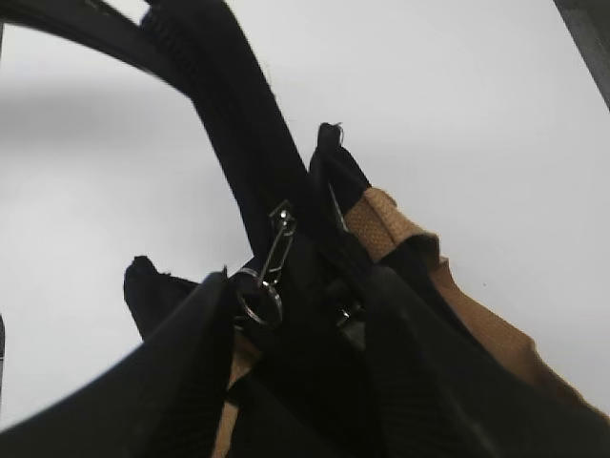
(1) Depth reading at pixel (208,208)? (Unit: metres) A rough figure will do.
Solution: 0.39
(2) Depth to pixel (190,330), please. (Unit: metres) A rough figure will do.
Solution: 0.09
(3) What's the distance from my viewpoint to pixel (498,124)? (Unit: metres) A rough figure will do.
Solution: 0.44
(4) which of pixel (558,128) and pixel (35,219) does the camera see from farther away
Solution: pixel (558,128)
